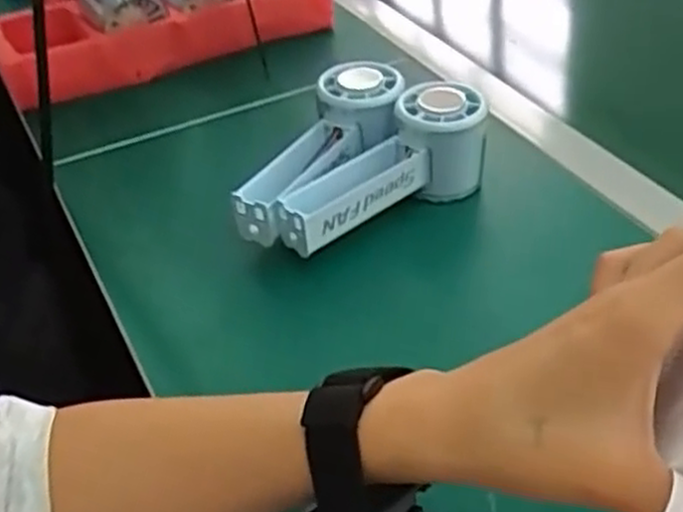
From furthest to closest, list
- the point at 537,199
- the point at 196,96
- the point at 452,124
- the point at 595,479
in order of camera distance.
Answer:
the point at 196,96 → the point at 537,199 → the point at 452,124 → the point at 595,479

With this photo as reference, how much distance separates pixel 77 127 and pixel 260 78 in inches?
5.78

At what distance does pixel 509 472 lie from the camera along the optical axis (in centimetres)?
23.6

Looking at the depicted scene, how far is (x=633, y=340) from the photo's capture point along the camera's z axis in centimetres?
22.9

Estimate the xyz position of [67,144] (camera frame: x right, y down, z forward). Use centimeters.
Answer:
(-18.9, -7.7, 56.2)

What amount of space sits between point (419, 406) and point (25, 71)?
0.460m

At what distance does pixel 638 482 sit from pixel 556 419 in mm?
29

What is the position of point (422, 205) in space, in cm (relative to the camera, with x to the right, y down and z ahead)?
(5.2, -3.2, 50.2)

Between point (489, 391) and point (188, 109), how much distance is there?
0.438 m

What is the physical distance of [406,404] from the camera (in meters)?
0.264

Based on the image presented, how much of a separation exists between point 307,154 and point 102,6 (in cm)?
23.9

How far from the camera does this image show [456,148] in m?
0.477

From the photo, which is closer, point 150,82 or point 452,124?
point 452,124

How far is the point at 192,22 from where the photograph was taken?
64.4 centimetres

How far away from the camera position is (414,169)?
1.574 ft

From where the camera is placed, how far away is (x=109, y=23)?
62.6 cm

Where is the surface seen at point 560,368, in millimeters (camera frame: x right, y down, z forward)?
(67, 35, 237)

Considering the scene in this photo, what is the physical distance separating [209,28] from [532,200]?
0.304 m

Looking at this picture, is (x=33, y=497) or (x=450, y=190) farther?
(x=450, y=190)

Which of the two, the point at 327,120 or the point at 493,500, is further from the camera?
the point at 327,120

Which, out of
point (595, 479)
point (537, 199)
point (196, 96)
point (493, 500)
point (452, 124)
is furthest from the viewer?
point (196, 96)

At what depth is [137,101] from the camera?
630 mm

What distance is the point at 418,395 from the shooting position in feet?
0.872
